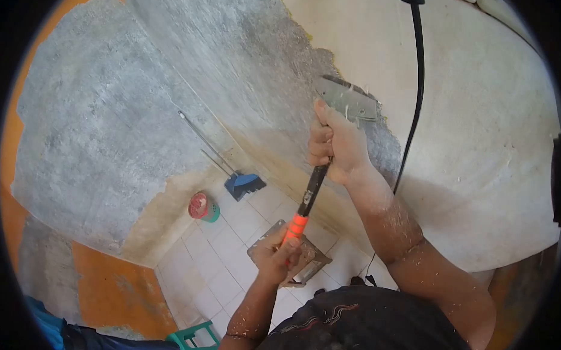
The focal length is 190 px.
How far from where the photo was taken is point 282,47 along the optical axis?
0.245 metres

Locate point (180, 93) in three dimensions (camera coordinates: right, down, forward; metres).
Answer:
(-0.774, -0.640, 1.190)

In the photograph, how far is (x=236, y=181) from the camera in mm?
1844

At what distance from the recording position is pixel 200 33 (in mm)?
367

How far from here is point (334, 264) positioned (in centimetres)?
124.8

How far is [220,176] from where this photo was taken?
1890 mm

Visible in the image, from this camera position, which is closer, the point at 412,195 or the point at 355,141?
the point at 355,141

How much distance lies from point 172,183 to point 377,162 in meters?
1.738

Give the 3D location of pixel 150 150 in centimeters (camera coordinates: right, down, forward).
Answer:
(-107.2, -20.6, 125.4)

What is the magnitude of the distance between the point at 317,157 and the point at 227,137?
156.6cm

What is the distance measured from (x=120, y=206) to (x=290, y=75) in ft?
5.942

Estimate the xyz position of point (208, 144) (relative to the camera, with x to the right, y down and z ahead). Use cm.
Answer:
(-66.8, -28.0, 161.2)

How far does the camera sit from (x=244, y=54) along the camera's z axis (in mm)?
341

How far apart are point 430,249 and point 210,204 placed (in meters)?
1.853

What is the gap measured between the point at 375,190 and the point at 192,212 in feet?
6.203

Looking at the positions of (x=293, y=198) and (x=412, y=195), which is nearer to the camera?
(x=412, y=195)

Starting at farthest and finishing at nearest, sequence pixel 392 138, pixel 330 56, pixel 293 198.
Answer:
1. pixel 293 198
2. pixel 392 138
3. pixel 330 56

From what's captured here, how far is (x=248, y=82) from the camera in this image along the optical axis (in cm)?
45.6

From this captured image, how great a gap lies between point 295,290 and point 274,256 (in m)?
1.269

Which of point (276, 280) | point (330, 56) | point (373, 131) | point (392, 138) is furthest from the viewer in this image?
point (276, 280)

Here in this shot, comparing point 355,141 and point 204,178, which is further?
point 204,178

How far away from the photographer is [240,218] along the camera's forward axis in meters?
1.752

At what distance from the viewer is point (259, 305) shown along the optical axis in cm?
29.1
